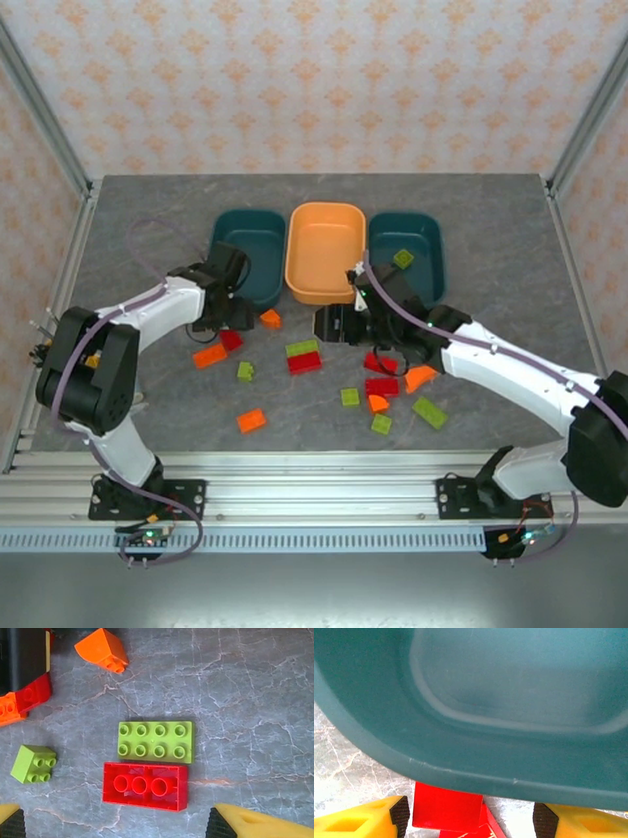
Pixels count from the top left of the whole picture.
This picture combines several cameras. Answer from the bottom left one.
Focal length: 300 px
The small green brick at (34, 763): how wide?
(A) 10 cm (B) 4 cm (C) 2 cm (D) 6 cm
B
Looking at the orange wedge at (102, 648), how wide is it?
(A) 3 cm (B) 9 cm (C) 6 cm (D) 4 cm
D
How far is the small green brick at (34, 763) from me, looking through this camera?
(A) 14 cm (B) 28 cm (C) 3 cm (D) 7 cm
B
At what distance from the camera does the long red brick at (144, 786) appear?
(A) 23 cm (B) 47 cm (C) 198 cm (D) 97 cm
A
